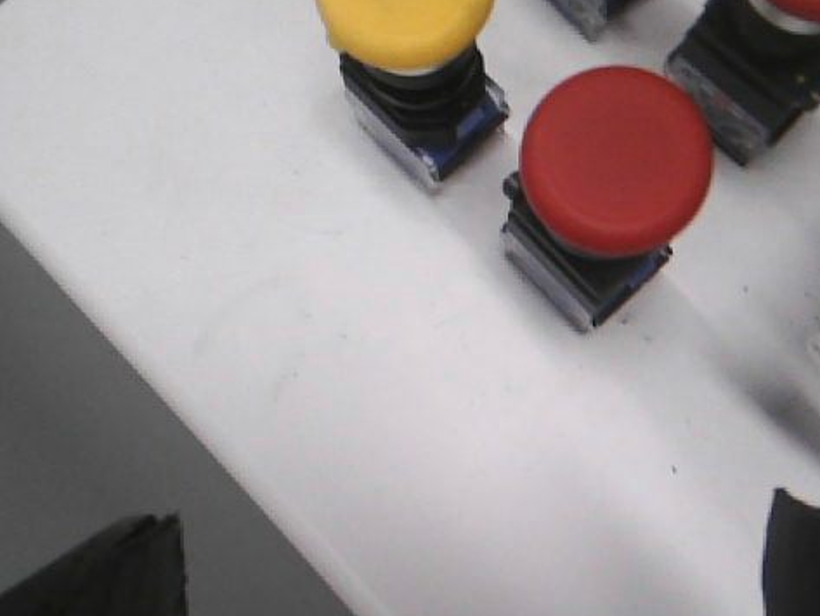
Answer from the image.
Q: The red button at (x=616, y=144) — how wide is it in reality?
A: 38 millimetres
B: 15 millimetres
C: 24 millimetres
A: A: 38 millimetres
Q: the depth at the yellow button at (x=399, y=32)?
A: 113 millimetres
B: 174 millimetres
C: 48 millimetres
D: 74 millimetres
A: B: 174 millimetres
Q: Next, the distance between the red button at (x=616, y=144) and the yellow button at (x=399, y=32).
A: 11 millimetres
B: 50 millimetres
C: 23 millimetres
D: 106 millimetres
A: B: 50 millimetres
